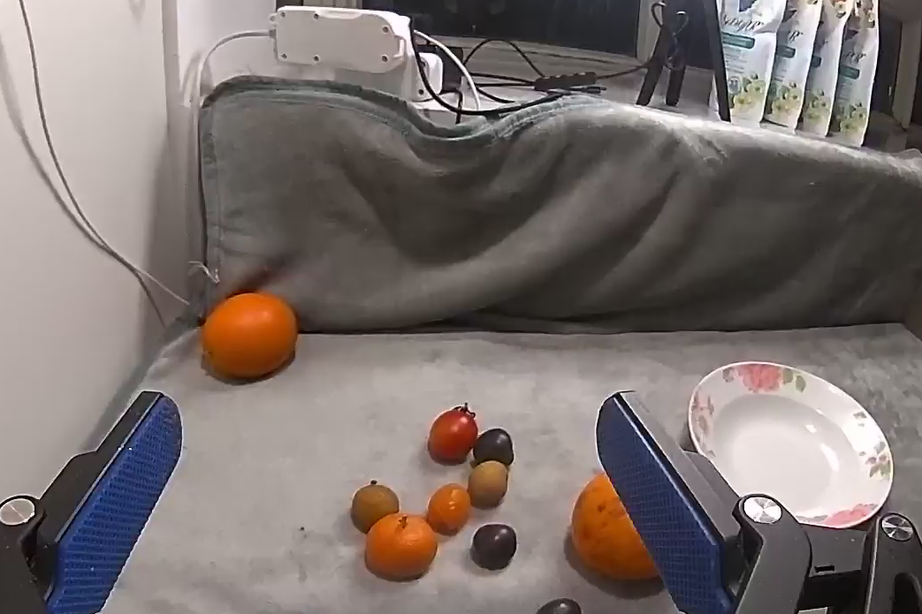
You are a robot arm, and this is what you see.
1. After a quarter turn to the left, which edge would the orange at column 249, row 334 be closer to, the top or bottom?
Bottom
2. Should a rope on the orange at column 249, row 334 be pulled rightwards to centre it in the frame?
Yes
